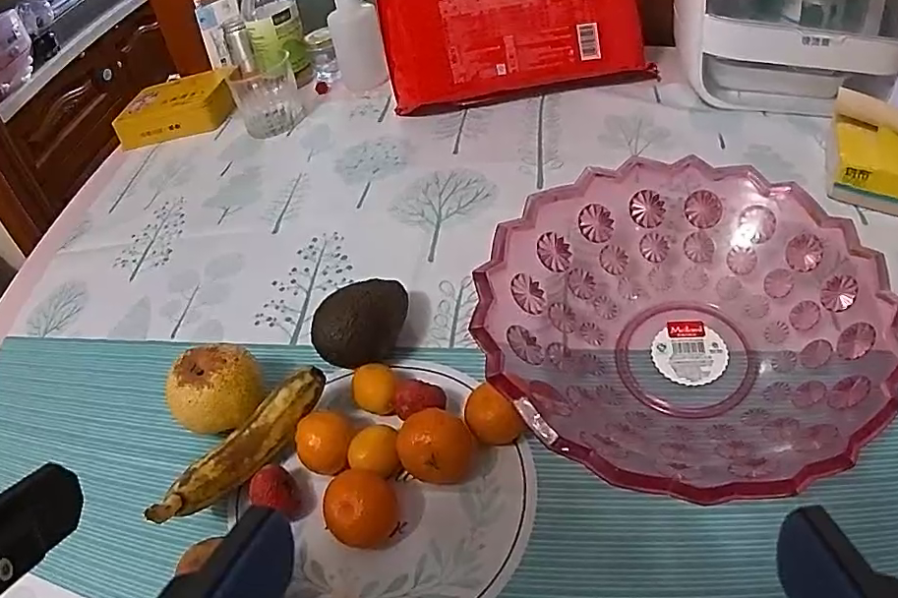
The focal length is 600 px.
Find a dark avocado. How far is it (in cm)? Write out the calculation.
Location: (359, 321)
Edge pixels: (311, 324), (405, 324)
Size in the image = 405 - 311 = 94 px
True size: about 6.5 cm
Distance from the camera = focal length * true size / size in the image = 600 * 6.5 / 94 = 41.5 cm
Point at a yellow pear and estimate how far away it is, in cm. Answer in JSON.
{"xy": [211, 387], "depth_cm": 35.0}
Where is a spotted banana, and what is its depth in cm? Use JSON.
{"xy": [244, 446], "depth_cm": 35.0}
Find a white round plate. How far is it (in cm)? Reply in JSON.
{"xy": [455, 576], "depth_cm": 32.4}
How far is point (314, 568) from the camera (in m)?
0.328
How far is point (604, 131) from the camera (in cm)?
59.0
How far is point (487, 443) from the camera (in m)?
0.364
